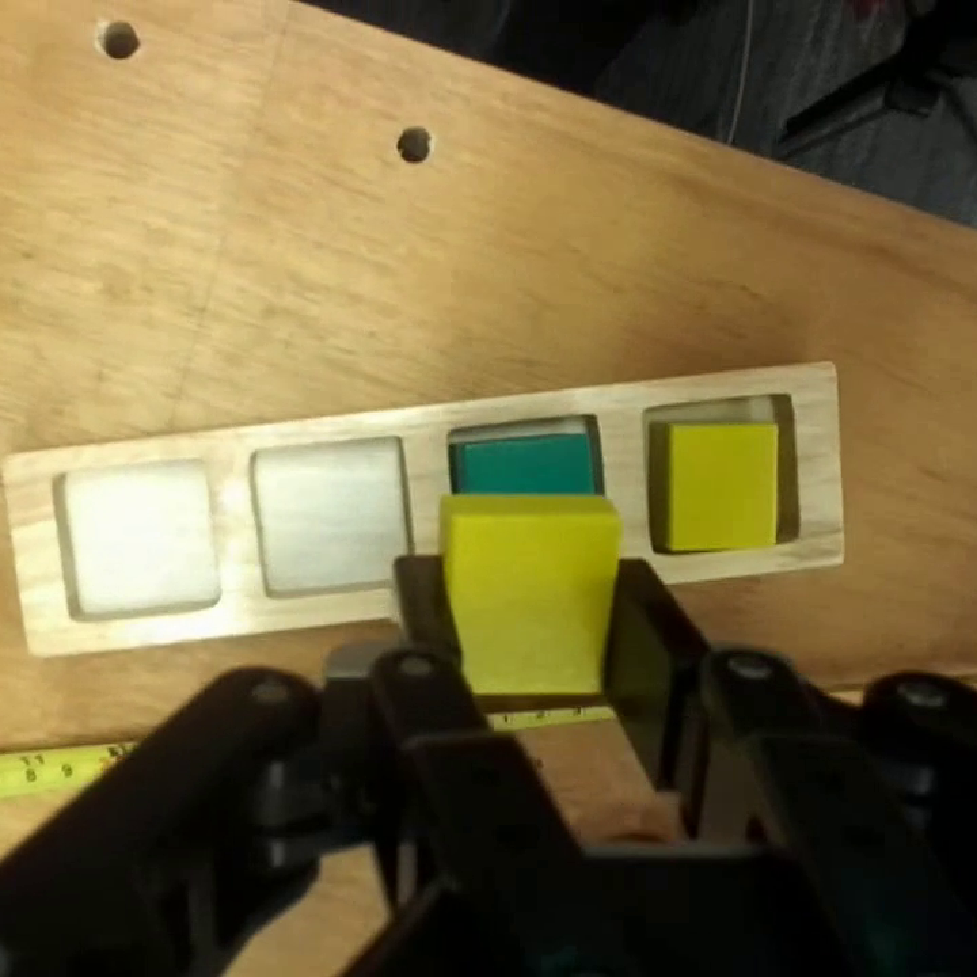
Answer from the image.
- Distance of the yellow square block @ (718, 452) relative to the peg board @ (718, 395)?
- around 15 millimetres
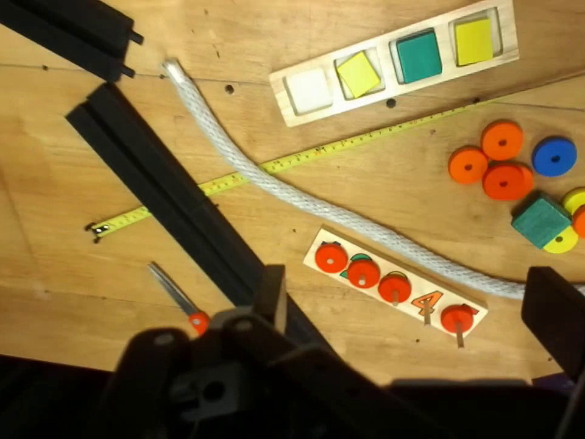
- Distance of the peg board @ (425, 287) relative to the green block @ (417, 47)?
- around 262 millimetres
